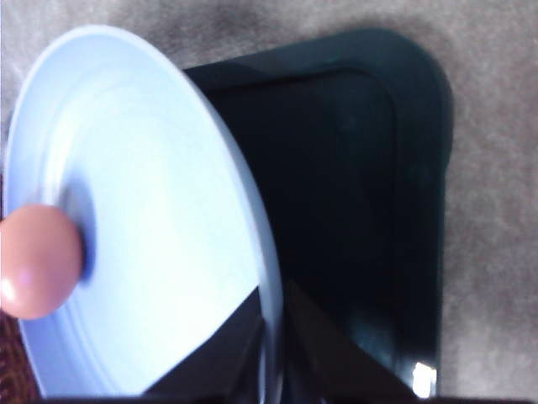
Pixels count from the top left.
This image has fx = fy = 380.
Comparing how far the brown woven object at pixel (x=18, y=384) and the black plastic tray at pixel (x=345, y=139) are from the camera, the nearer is the black plastic tray.
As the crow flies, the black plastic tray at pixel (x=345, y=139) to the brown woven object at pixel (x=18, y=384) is 300 millimetres.
